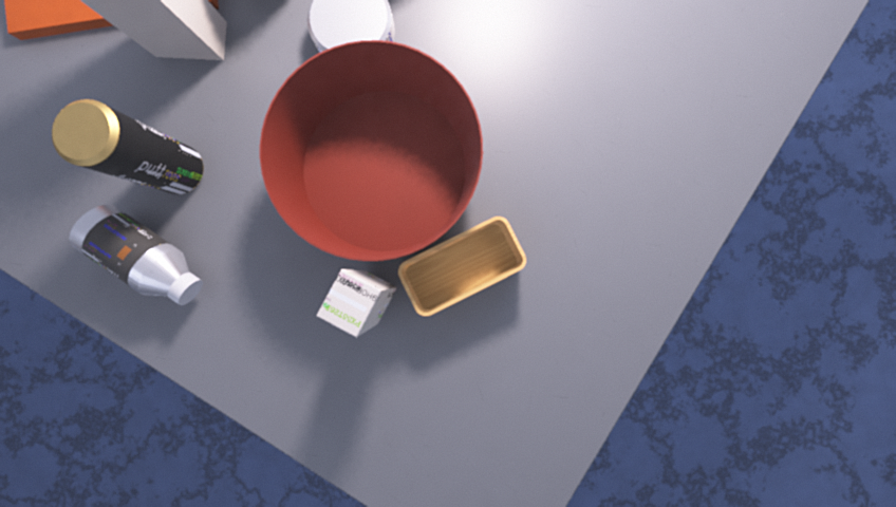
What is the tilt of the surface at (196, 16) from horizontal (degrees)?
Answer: About 90 deg
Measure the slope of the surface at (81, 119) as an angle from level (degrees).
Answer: About 0 deg
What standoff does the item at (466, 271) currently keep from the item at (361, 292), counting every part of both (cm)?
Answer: About 1.1cm
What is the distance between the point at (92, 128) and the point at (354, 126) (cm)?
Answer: About 22.4cm
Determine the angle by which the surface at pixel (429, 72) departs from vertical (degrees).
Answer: About 7 deg
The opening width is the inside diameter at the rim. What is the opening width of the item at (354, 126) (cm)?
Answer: About 19.3cm
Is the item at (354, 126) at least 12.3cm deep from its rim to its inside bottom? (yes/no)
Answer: No
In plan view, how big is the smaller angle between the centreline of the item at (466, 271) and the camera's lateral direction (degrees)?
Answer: About 27 deg
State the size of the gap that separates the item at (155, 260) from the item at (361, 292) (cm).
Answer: About 14.3cm
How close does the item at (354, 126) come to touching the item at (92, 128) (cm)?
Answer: About 9.2cm
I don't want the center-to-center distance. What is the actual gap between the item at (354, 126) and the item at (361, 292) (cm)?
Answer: About 0.9cm
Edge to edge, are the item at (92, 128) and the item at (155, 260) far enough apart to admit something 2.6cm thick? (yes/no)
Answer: Yes
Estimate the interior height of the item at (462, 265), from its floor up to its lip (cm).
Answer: About 4.3cm
